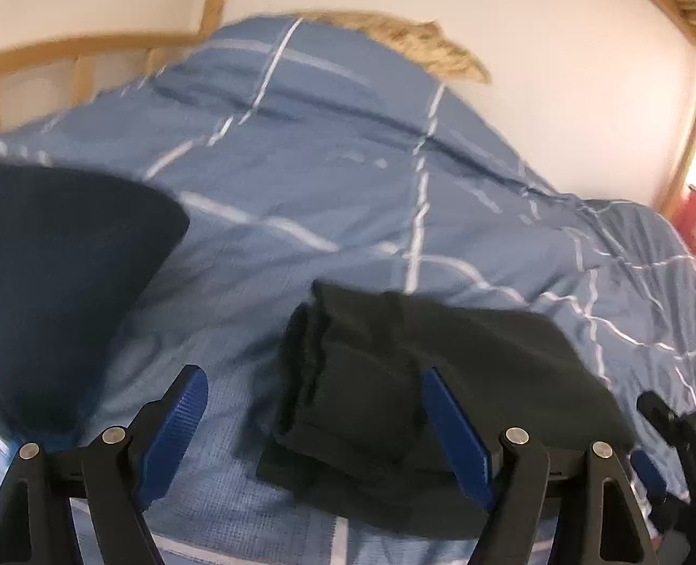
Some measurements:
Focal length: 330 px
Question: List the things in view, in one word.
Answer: Bedding, cloth, gripper, wall, wood

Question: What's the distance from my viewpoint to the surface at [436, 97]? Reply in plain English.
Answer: The z-distance from the camera to the surface at [436, 97] is 60.7 cm.

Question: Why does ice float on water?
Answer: Ice floats because it is less dense than liquid water.

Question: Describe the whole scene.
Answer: A folded dark cloth lies on blue bedding crossed by white lines, with a dark navy item at the left. Black gripper fingers with blue pads reach in from the bottom edge. Behind the bedding are a pale wall and some light wooden rails.

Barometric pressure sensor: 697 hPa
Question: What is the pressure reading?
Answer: 697 hPa

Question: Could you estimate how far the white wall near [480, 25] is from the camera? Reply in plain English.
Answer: The distance from the camera to the white wall near [480, 25] is 72.7 cm.

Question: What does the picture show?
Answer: It shows a folded dark cloth on blue and white bedding, with black and blue gripper fingers in front.

